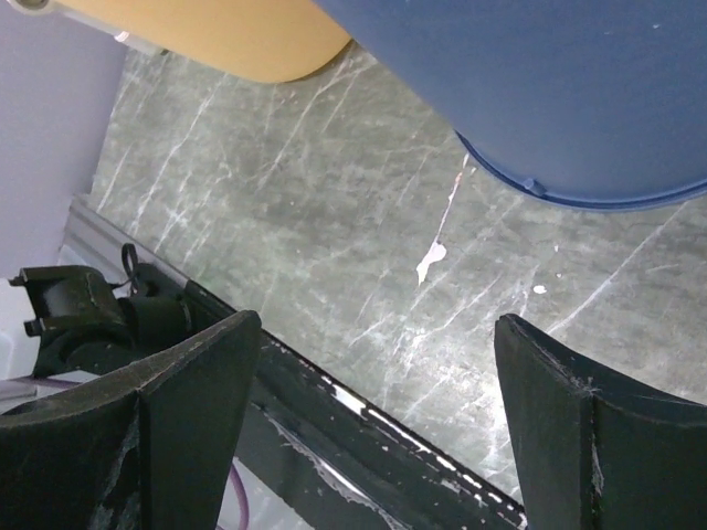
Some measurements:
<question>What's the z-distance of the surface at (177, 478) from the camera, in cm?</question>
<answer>9.7cm</answer>
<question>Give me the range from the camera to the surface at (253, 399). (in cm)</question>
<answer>45.1cm</answer>
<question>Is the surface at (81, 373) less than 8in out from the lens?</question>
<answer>no</answer>
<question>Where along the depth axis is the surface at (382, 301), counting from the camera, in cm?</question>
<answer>37.6cm</answer>
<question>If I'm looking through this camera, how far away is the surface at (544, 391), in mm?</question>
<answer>97mm</answer>
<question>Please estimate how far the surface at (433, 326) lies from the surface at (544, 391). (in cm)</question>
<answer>25.3cm</answer>
